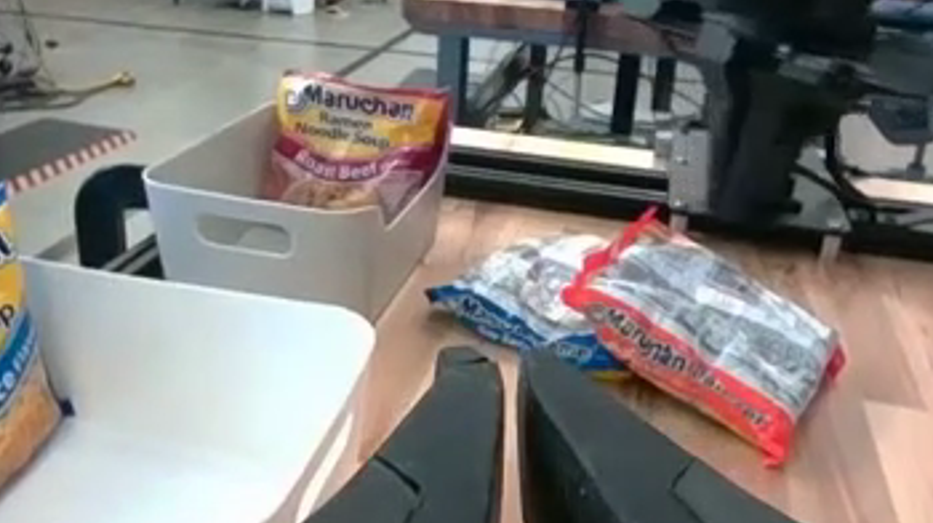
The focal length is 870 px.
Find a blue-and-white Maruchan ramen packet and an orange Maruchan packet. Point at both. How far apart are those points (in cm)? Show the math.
Blue-and-white Maruchan ramen packet: pixel (499, 300), depth ≈ 49.2 cm
Orange Maruchan packet: pixel (363, 134), depth ≈ 58.5 cm
Offset across the image ≈ 13.5 cm
Depth offset = 58.5 - 49.2 = 9.3 cm
Distance = √(offset across the image² + depth offset²) = √(13.5² + 9.3²) = 16.4 cm
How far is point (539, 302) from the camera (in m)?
0.487
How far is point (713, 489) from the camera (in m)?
0.069
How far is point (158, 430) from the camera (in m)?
0.386
